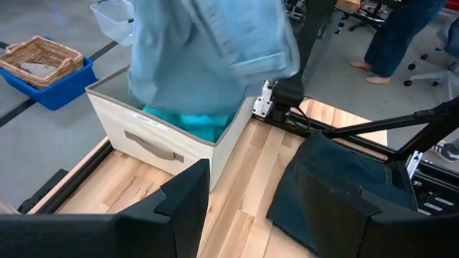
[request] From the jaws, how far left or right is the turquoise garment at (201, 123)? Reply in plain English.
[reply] The TCP must translate sideways to align with the turquoise garment at (201, 123), by 7.4 cm left.
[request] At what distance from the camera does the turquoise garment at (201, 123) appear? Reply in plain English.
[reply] The camera sees the turquoise garment at (201, 123) at a depth of 47.4 cm.
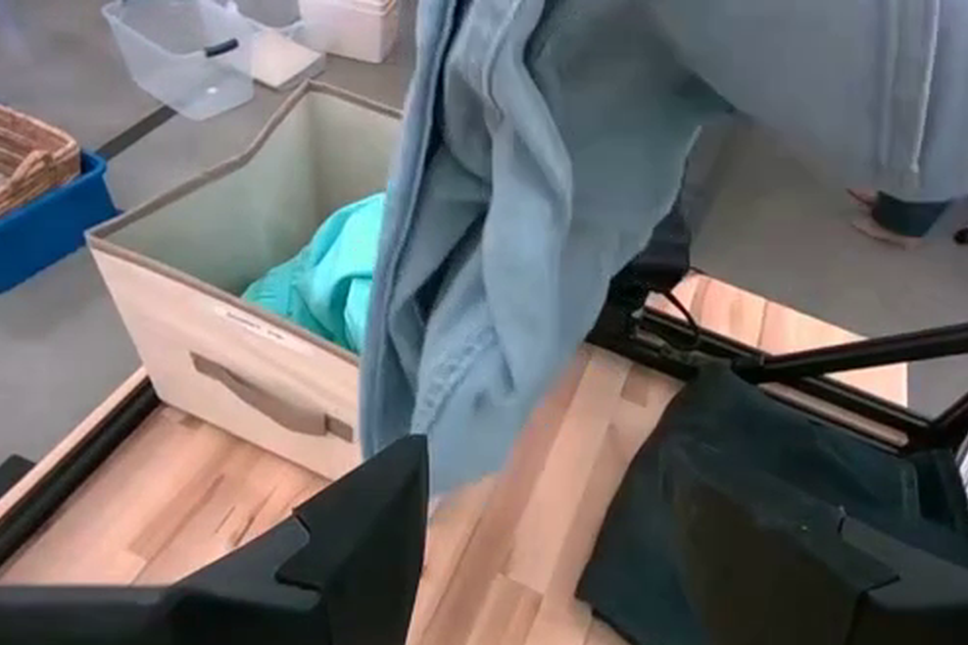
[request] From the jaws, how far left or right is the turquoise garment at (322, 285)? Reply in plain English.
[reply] The TCP must translate sideways to align with the turquoise garment at (322, 285), by 13.4 cm left.
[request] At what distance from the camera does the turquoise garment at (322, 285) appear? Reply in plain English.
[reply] The camera sees the turquoise garment at (322, 285) at a depth of 47.1 cm.
